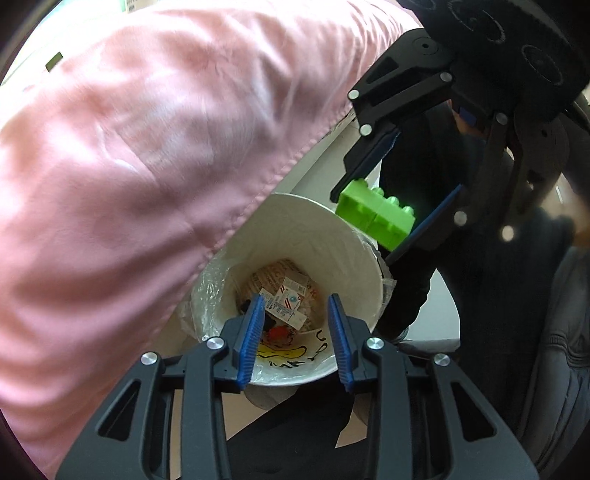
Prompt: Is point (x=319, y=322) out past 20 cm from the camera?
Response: Yes

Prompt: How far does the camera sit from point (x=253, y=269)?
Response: 50.9 cm

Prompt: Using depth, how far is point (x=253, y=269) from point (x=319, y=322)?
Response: 19.0 cm

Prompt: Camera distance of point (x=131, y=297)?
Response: 9.4 cm

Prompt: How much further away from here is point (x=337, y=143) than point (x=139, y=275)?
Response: 70.4 cm

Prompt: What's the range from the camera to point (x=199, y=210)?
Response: 12.5 cm

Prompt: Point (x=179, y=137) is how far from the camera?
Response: 9.0 cm

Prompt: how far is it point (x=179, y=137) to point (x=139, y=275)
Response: 7.3 cm

